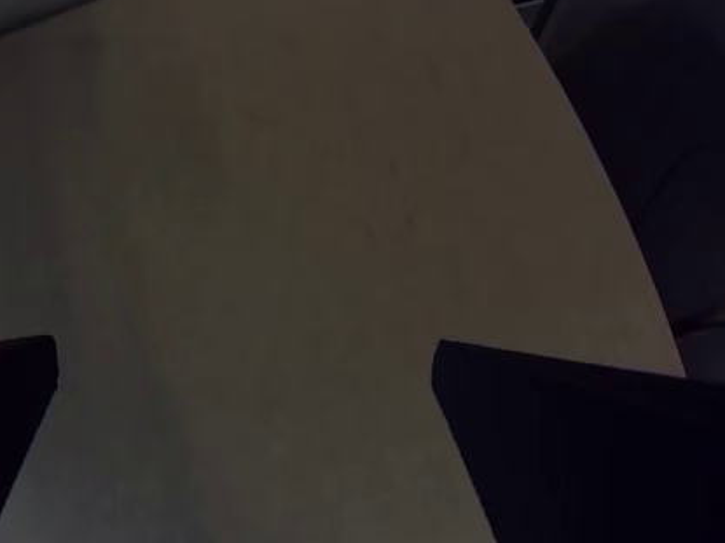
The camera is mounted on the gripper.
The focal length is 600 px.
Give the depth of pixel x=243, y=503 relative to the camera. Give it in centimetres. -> Estimated at 32.0 cm.
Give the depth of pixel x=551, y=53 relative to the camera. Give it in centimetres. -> Estimated at 76.8 cm.
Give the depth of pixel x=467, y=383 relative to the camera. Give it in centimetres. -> Estimated at 10.2 cm.
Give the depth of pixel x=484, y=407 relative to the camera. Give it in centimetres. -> Estimated at 9.7 cm.
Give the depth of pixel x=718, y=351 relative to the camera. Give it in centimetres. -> Estimated at 61.6 cm.
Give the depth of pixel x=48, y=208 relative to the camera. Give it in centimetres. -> Estimated at 35.0 cm.
